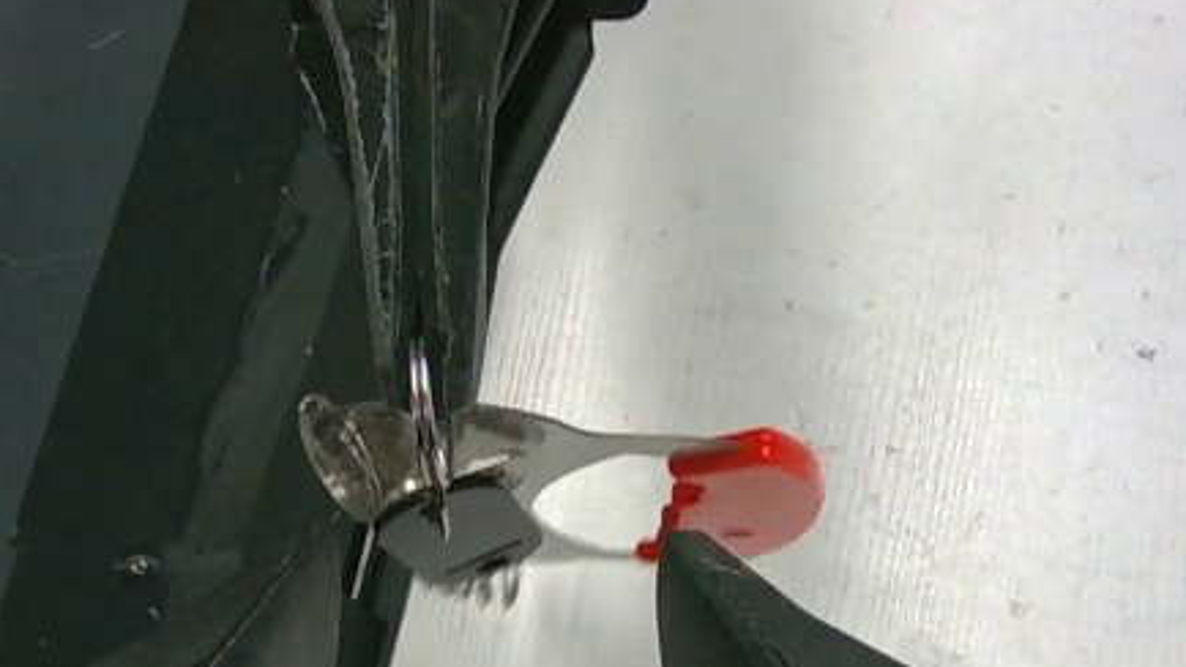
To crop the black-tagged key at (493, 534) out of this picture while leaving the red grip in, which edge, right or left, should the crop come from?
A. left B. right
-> A. left
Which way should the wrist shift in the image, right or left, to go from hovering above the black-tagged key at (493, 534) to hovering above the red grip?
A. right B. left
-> A. right
